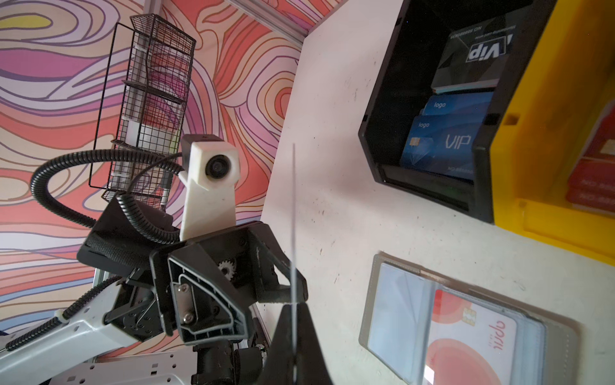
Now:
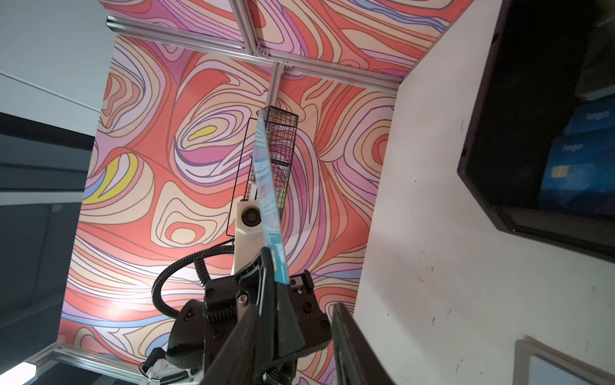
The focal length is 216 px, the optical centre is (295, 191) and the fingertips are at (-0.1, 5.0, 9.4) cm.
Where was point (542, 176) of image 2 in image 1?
[405, 143]
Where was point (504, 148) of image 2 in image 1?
[389, 119]
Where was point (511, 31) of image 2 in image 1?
[409, 20]
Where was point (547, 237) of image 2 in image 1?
[403, 186]
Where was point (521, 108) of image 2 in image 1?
[403, 89]
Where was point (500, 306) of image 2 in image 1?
[367, 235]
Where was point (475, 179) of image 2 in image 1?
[368, 141]
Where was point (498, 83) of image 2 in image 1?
[395, 64]
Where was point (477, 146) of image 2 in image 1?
[374, 114]
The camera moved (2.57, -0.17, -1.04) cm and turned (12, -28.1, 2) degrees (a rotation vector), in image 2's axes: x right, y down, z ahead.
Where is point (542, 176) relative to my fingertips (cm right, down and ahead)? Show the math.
Same point in image 1: (405, 143)
Lens distortion: small
With the camera's turn undone = (405, 143) rotated by (-12, 28.1, -2) degrees = (592, 169)
Parallax in x = 592 − 542 = 50 px
Pixels from centre = 592 − 295 = 297 px
Depth = (focal length × move right − pixels from centre × move ahead) / parallax = (216 × 2.57 − 297 × (-1.04)) / 50 = (555.12 − (-308.88)) / 50 = 864 / 50 = 17.3 cm
Right of the camera = (x − centre x) × depth / focal length = (542 − 295) × 17.3 / 216 = 19.8 cm
Down from the camera = (y − centre y) × depth / focal length = (176 − 191) × 17.3 / 216 = -1.2 cm
From the fingertips = (right, down, depth) − fingertips = (19.8, -1.2, 17.3) − (-0.1, 5.0, 9.4) = (19.9, -6.2, 7.9) cm
Between the fingers? no
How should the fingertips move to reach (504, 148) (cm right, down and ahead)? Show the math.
Same point in image 1: (389, 119)
Lens distortion: small
With the camera's turn undone = (389, 119) rotated by (-12, 28.1, -2) degrees = (550, 140)
Parallax in x = 550 − 504 = 46 px
Pixels from centre = 550 − 295 = 255 px
Depth = (focal length × move right − pixels from centre × move ahead) / parallax = (216 × 2.57 − 255 × (-1.04)) / 46 = (555.12 − (-265.2)) / 46 = 820.32 / 46 = 17.8 cm
Right of the camera ≈ 17.3 cm
Down from the camera ≈ -3.4 cm
From the fingertips = (right, down, depth) − fingertips = (17.3, -3.4, 17.8) − (-0.1, 5.0, 9.4) = (17.4, -8.4, 8.4) cm
Between the fingers? no
